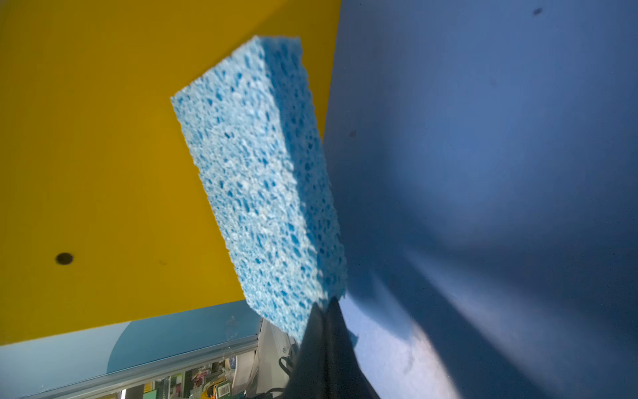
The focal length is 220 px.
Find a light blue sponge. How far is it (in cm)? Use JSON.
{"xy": [255, 180], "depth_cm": 9.0}
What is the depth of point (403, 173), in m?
0.094
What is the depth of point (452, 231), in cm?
7.5
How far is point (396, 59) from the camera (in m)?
0.101
